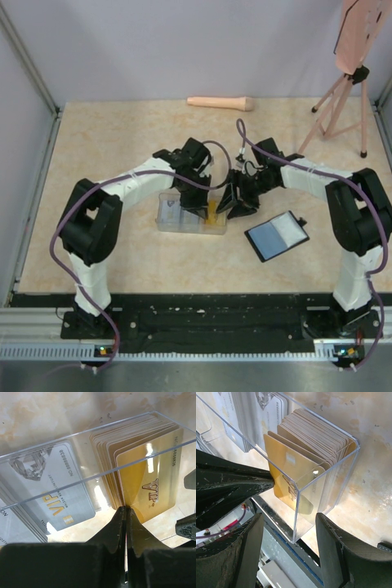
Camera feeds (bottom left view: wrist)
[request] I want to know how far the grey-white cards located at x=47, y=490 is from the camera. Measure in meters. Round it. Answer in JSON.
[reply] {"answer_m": 0.16}
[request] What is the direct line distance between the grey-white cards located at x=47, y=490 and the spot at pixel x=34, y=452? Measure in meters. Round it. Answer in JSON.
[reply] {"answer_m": 0.03}
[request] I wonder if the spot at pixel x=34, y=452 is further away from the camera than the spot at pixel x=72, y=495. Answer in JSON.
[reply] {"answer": false}
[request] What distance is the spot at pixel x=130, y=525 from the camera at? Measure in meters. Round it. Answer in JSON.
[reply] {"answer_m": 0.10}
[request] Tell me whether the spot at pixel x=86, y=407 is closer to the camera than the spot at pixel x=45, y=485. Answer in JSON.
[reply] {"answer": true}
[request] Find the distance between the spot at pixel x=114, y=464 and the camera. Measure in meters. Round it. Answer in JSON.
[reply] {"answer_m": 0.12}
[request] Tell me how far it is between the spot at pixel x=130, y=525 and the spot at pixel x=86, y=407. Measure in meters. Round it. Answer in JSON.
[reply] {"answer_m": 0.09}
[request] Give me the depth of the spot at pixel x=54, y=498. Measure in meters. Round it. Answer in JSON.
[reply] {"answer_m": 0.17}
